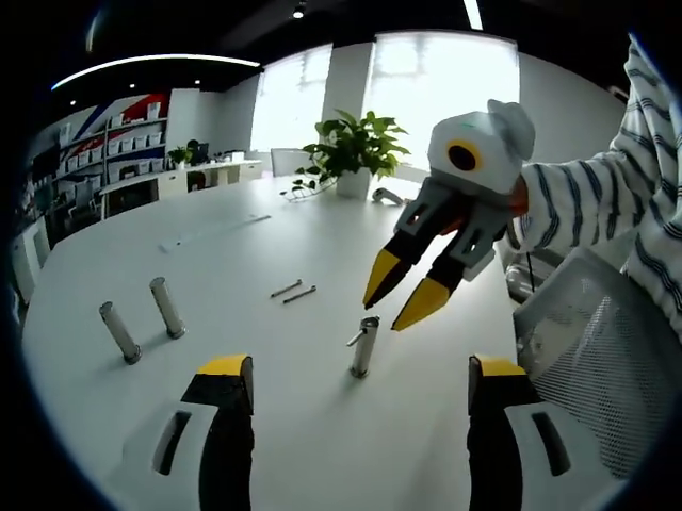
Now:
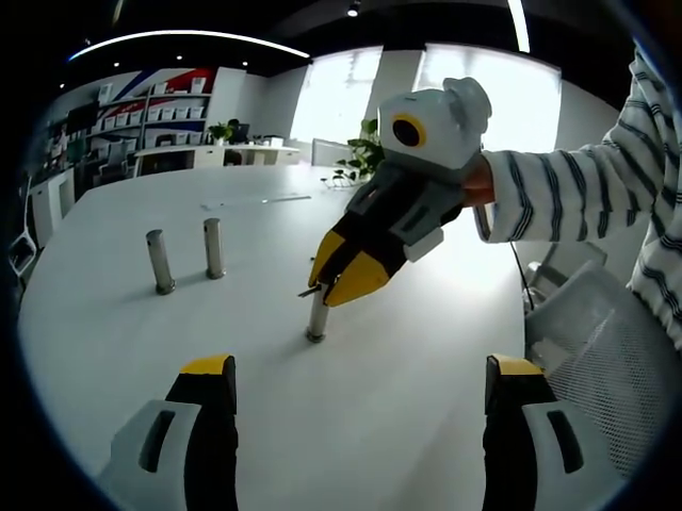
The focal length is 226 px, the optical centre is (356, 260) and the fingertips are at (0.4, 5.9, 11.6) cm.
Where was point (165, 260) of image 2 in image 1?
[124, 329]
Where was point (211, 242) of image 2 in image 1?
[162, 301]
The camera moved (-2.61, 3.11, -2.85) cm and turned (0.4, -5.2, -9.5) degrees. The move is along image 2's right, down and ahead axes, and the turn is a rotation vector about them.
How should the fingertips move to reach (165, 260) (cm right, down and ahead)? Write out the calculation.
Same point in image 1: (124, 329)
Lens distortion: too large to triangulate
Depth ~ 16.8 cm
Right of the camera ~ -19.3 cm
Down from the camera ~ -0.1 cm
From the fingertips = (right, down, depth) - fingertips = (-19.3, -0.1, 16.8) - (0.4, 5.9, 11.6) = (-19.7, -6.0, 5.2) cm
Between the fingers? no
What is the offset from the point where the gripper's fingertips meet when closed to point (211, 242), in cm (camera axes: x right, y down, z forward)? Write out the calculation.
Same point in image 1: (162, 301)
Lens distortion: too large to triangulate
Depth ~ 20.1 cm
Right of the camera ~ -15.2 cm
Down from the camera ~ -2.0 cm
From the fingertips = (right, down, depth) - fingertips = (-15.2, -2.0, 20.1) - (0.4, 5.9, 11.6) = (-15.6, -7.9, 8.5) cm
Between the fingers? no
